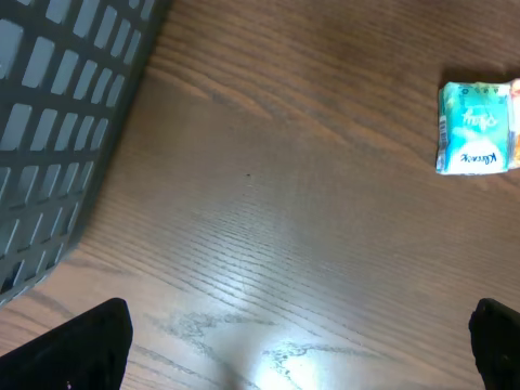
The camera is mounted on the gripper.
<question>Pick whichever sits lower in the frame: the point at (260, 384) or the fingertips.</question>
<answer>the point at (260, 384)</answer>
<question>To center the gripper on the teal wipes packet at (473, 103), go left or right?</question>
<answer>right</answer>
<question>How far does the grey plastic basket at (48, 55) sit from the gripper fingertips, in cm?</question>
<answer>19.1 cm</answer>
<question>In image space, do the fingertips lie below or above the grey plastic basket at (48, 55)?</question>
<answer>below</answer>
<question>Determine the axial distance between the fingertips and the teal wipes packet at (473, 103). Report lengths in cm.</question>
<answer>21.5 cm</answer>
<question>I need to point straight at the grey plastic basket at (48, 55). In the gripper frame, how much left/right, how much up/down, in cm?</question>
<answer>left by 13.1 cm, up by 5.8 cm</answer>
